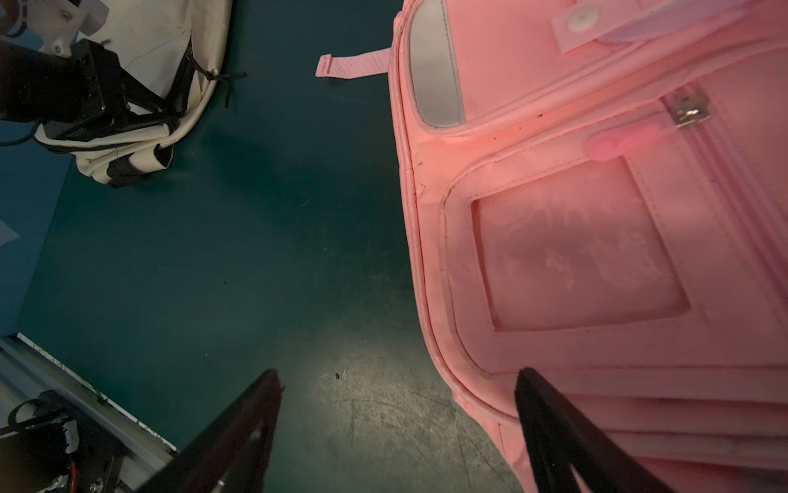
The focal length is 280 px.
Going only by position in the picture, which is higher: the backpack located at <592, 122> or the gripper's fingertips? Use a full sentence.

The backpack located at <592, 122> is higher in the picture.

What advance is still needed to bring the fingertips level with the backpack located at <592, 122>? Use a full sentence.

Along the tool axis, the backpack located at <592, 122> sits beyond the tool tip by 80 mm.

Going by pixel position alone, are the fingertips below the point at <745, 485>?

No.

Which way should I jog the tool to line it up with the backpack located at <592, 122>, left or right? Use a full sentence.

Aligning the TCP with the backpack located at <592, 122> requires a shift to the right.

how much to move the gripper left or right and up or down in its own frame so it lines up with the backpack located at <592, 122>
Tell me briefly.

Move the gripper 95 mm right and 75 mm up.

